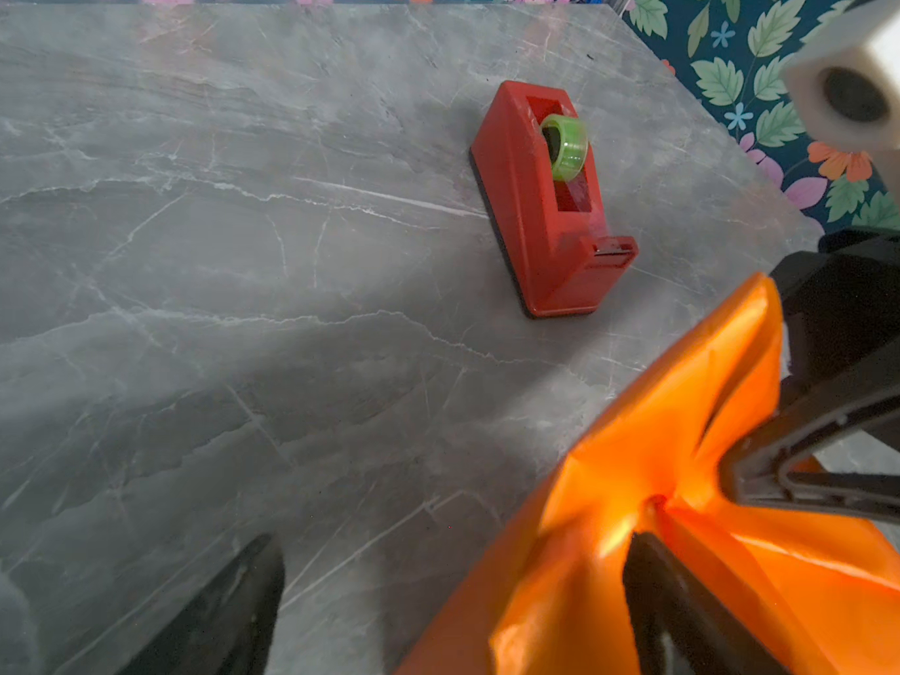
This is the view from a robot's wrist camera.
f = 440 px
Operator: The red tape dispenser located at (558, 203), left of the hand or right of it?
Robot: right
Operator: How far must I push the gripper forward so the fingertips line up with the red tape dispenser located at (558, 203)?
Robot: 23.8 cm
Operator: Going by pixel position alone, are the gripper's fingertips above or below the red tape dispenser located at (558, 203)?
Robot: below
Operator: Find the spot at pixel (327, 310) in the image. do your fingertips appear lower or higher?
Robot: lower
